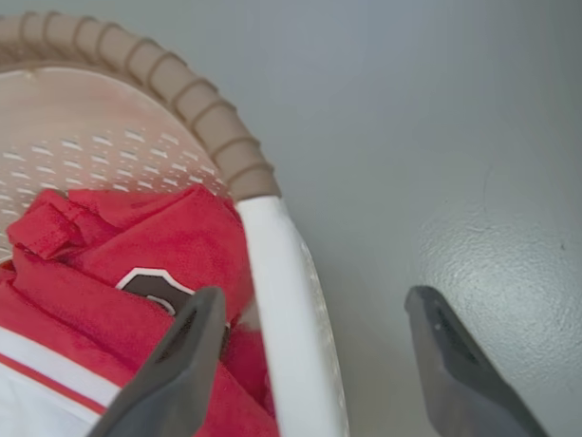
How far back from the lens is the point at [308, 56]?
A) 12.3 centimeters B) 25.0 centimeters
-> B
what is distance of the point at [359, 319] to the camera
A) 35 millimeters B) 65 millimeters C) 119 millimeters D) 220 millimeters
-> D
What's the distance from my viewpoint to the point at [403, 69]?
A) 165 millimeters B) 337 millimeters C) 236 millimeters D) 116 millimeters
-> C
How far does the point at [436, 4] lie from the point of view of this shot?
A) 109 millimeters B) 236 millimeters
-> B
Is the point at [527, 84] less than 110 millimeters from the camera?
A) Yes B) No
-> B
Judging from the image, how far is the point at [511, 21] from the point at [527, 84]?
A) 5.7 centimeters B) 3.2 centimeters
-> B
